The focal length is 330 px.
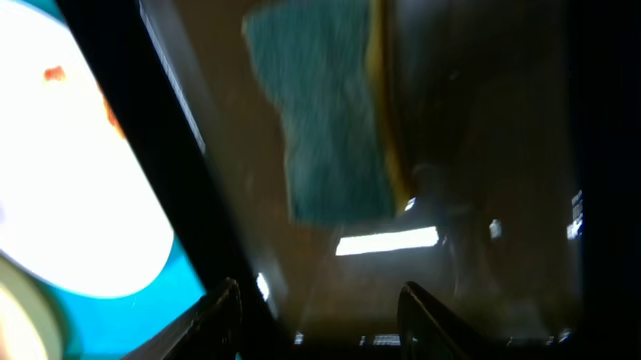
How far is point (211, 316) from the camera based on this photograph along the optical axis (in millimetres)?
72

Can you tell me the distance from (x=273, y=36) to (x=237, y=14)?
39 millimetres

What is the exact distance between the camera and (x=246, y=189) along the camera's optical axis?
7.19 inches

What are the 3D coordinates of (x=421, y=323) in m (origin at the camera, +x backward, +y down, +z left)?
(-0.075, 0.034, -0.024)

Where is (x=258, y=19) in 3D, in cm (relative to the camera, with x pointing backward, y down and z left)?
(-12.0, -5.9, 2.2)

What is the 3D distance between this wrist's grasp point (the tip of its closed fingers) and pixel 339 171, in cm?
5.6

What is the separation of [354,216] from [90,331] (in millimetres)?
295

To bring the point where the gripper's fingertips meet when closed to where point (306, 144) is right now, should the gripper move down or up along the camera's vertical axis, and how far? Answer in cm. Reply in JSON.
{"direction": "up", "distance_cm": 4.9}

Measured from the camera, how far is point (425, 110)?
5.57 inches

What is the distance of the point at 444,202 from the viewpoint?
0.509ft

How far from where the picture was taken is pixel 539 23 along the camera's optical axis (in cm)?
11.8

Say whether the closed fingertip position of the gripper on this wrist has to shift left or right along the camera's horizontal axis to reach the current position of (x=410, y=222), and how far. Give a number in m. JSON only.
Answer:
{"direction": "right", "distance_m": 0.047}

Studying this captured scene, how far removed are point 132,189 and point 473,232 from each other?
203 mm

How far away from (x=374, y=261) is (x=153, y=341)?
13.6 cm

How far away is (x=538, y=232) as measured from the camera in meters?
0.148

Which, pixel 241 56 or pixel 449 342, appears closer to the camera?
pixel 449 342

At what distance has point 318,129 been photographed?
0.131 meters

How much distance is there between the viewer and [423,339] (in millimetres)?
74

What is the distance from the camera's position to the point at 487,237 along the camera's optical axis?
0.157m

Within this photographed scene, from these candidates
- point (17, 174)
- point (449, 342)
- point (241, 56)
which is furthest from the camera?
point (17, 174)

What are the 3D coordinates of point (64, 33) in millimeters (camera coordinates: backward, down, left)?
(-178, -80, 140)

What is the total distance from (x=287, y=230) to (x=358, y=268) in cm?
4.5

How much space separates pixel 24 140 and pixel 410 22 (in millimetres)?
254

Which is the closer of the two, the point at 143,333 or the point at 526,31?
the point at 526,31

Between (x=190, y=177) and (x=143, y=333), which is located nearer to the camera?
(x=190, y=177)

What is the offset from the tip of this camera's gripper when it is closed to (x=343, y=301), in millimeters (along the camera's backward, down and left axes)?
(-102, 40, -16)

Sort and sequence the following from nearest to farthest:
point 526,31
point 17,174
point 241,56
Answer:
point 526,31 → point 241,56 → point 17,174
